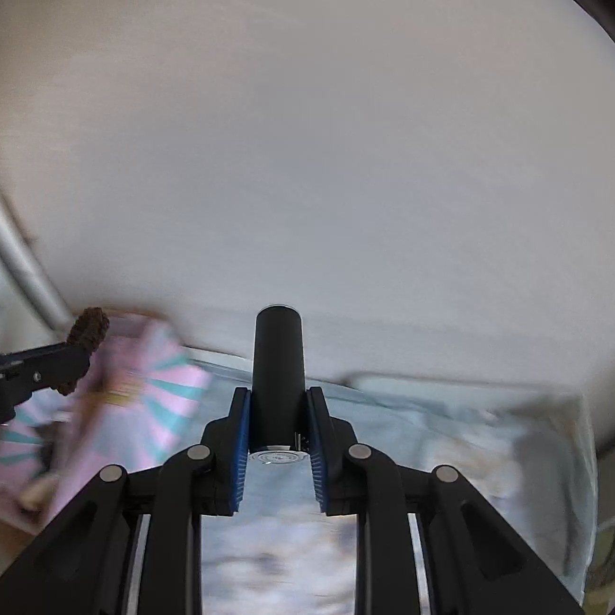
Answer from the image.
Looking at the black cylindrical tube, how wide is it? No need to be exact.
approximately 22 millimeters
